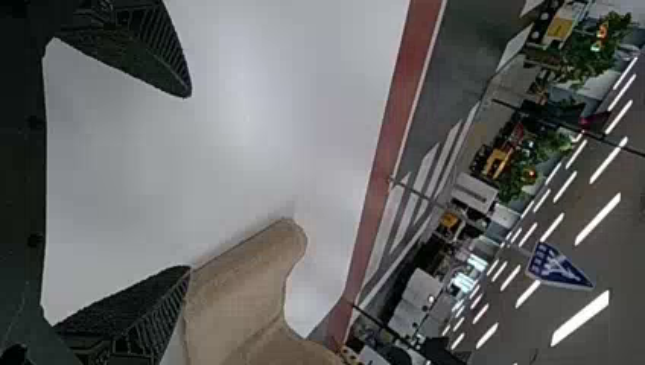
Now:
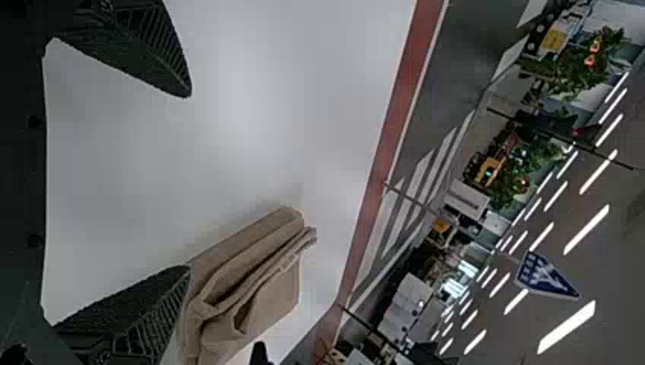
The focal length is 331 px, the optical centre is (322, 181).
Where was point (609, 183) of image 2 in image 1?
[620, 171]
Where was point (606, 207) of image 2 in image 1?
[617, 196]
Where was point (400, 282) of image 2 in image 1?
[410, 277]
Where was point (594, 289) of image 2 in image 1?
[608, 279]
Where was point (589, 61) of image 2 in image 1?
[596, 47]
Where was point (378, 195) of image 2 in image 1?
[383, 190]
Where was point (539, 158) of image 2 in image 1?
[546, 149]
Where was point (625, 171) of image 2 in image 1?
[637, 158]
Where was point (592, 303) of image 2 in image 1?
[606, 293]
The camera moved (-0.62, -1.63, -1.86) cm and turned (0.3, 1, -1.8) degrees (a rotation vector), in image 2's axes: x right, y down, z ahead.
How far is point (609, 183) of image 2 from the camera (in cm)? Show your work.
Match in image 1: (620, 171)
Lens distortion: small
Corrected for the turn = (620, 171) rotated by (-0.3, -1, 1.8) degrees = (610, 182)
Disparity in x = 610 - 609 = 1 px, too small to triangulate
Depth: about 545.2 cm
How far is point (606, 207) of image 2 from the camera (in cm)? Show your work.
Match in image 1: (617, 196)
Lens distortion: small
Corrected for the turn = (617, 196) rotated by (-0.3, -1, 1.8) degrees = (606, 207)
Disparity in x = 606 - 606 = 0 px, too small to triangulate
Depth: about 489.0 cm
